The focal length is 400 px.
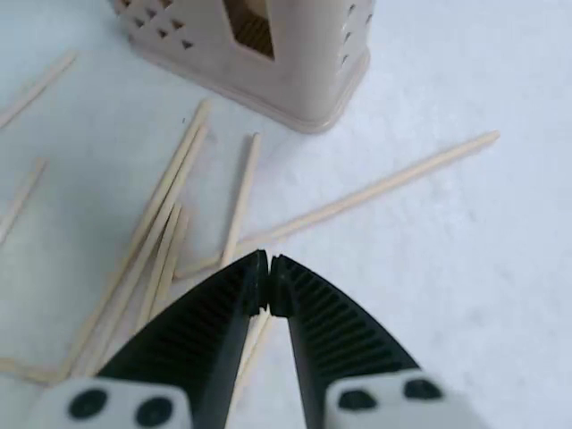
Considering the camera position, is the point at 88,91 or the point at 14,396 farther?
the point at 88,91

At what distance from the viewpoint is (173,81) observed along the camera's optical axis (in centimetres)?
25.3

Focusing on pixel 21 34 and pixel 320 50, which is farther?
pixel 21 34

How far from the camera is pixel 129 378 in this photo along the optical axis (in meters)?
0.08

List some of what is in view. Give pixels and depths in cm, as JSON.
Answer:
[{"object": "loose chopsticks", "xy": [161, 224], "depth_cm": 22.8}]

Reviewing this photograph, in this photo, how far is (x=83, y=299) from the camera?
221mm

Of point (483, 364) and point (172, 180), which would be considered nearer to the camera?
point (483, 364)

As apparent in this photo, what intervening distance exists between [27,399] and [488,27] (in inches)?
13.15

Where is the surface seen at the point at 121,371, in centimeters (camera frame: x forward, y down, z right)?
(8.3, 3.3, -3.2)

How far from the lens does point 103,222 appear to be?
23.2 centimetres

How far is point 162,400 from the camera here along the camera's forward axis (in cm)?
7.4

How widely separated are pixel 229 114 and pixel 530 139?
0.564ft

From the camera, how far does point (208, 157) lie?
238 mm

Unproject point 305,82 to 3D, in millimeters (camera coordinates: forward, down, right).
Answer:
(193, -60, 12)

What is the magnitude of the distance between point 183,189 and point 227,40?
0.281ft

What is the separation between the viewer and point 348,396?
7.7 cm

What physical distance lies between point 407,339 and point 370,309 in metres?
0.02

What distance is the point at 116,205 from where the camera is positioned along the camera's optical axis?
0.767ft
